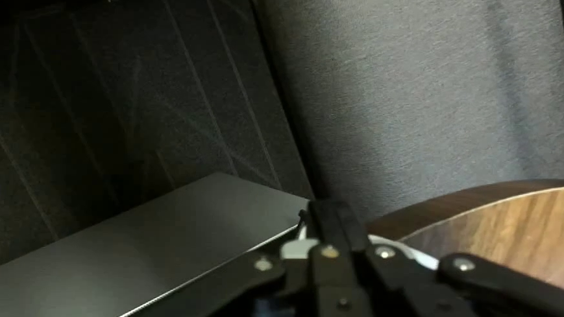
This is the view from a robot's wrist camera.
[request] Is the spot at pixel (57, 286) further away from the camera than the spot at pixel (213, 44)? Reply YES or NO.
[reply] NO
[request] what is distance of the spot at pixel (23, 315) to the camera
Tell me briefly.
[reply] Looks like 0.68 m.
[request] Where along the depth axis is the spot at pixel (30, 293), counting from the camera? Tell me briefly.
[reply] Roughly 0.75 m.
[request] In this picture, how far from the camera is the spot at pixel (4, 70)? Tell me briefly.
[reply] The spot at pixel (4, 70) sits about 0.93 m away.
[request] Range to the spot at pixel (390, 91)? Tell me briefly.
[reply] It's roughly 0.98 m from the lens.
